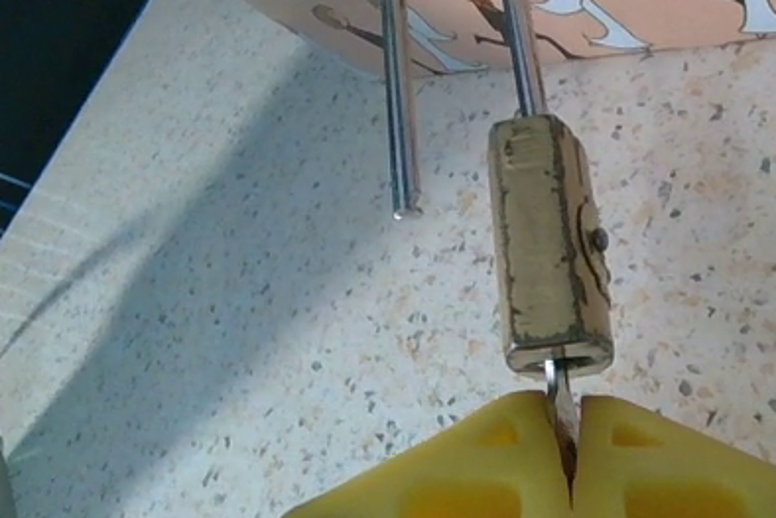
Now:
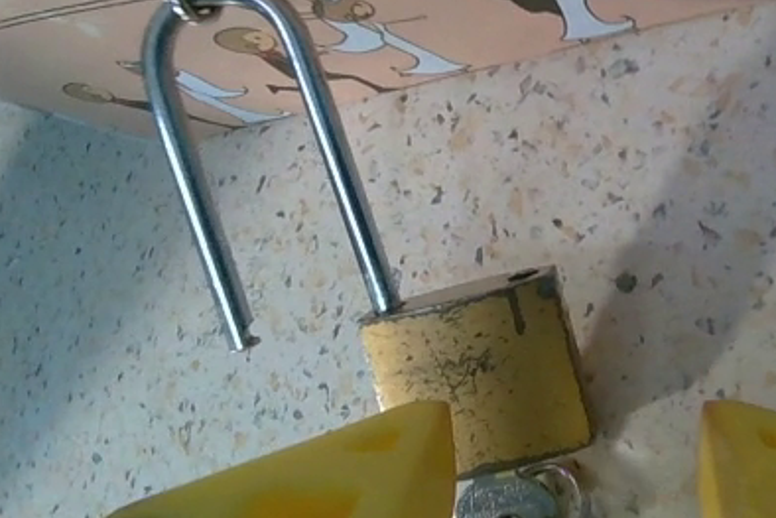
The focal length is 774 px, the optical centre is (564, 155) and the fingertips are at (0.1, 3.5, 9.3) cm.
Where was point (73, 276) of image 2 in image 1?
[309, 207]
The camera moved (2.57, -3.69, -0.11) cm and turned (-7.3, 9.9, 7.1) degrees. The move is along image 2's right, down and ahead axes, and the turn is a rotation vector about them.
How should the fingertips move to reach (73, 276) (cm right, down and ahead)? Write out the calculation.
Match in image 1: (309, 207)
Lens distortion: small
Without the rotation = (309, 207) rotated by (7.3, -9.9, -7.1) degrees = (154, 151)
Shift in y = 151 - 276 = -125 px
Pixels from centre = 151 - 155 = -4 px
Depth = (focal length * move down - pixels from centre * move ahead) / shift = (774 * (-3.69) - (-4) * (-0.11)) / (-125) = (-2856.06 - 0.44) / (-125) = -2856.5 / (-125) = 22.9 cm
Right of the camera ~ -14.7 cm
Down from the camera ~ 3.6 cm
From the fingertips = (right, down, depth) - fingertips = (-14.7, 3.6, 22.9) - (0.1, 3.5, 9.3) = (-14.8, 0.1, 13.6) cm
Is that point where the fingertips would close? no
